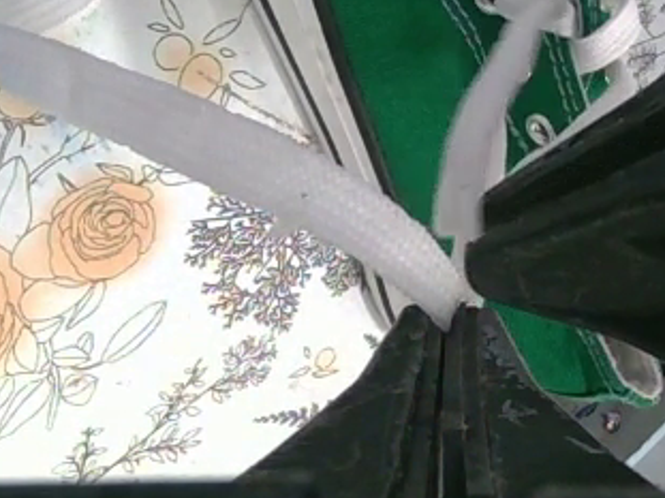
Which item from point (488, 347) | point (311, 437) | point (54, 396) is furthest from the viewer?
point (54, 396)

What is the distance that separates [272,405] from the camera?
0.934 ft

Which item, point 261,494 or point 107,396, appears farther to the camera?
point 107,396

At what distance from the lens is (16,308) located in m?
0.223

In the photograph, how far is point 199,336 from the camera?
25.8 cm

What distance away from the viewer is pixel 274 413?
286 millimetres

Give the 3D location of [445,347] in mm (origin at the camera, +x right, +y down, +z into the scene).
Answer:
(15, 13, 119)

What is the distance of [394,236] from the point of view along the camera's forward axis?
0.124 meters

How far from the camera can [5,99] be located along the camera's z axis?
0.203 m

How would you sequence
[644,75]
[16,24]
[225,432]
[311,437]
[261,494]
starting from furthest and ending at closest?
[644,75] → [225,432] → [16,24] → [311,437] → [261,494]

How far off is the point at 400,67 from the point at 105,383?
109mm

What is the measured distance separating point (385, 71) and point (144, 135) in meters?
0.100

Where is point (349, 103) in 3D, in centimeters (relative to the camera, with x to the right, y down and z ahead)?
(0.5, -3.6, 22.7)

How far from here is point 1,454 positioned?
9.22 inches

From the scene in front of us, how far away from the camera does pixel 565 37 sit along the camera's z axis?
0.669ft

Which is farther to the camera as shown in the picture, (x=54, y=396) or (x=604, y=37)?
(x=54, y=396)

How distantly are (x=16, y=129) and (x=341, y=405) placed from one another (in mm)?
134

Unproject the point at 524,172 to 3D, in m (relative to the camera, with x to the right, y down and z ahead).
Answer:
(0.034, -0.013, 0.156)

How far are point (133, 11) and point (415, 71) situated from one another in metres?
0.066

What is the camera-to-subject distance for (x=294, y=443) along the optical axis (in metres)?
0.090

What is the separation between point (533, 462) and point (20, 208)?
0.160 m

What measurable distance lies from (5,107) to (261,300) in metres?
0.091

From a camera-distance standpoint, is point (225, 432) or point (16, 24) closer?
point (16, 24)
